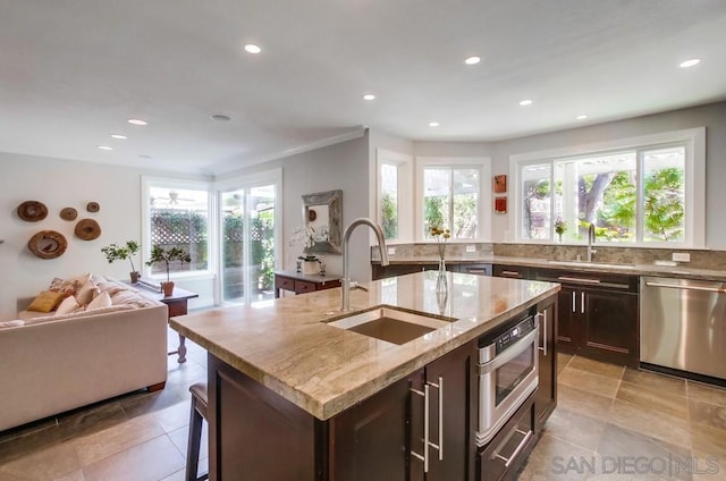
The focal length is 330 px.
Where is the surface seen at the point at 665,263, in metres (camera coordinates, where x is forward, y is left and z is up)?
(3.54, -3.22, -0.25)

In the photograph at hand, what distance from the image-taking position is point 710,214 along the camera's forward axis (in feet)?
11.0

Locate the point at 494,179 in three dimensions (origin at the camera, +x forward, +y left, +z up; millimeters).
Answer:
(4727, -1858, 861)

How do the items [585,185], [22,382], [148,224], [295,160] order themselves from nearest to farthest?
[22,382], [585,185], [295,160], [148,224]

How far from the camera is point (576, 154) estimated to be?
13.5ft

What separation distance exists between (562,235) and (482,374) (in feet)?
11.5

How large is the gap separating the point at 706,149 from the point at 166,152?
657 cm

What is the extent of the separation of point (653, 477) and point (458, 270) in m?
2.51

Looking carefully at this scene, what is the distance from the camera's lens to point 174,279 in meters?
6.06

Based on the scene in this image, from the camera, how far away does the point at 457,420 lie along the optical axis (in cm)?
134

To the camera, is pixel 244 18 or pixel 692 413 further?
pixel 692 413

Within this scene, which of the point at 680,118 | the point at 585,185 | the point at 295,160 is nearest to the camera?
the point at 680,118

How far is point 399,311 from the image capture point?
172 cm

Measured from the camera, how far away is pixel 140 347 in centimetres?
286

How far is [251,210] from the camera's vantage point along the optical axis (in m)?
5.88

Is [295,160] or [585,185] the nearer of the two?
[585,185]

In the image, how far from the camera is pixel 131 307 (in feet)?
9.37

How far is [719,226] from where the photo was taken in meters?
3.30

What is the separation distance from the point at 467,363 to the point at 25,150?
253 inches

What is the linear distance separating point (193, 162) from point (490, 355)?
5.79 meters

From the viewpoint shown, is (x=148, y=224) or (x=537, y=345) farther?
(x=148, y=224)

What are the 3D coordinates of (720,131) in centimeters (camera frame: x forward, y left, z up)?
(327, -351, 107)

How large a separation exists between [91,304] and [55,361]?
2.23 ft
